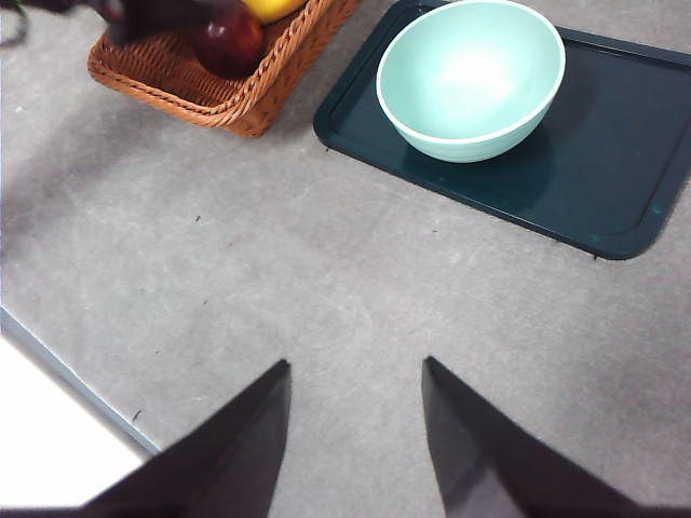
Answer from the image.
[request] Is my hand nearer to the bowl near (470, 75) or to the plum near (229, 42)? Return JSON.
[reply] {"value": "bowl"}
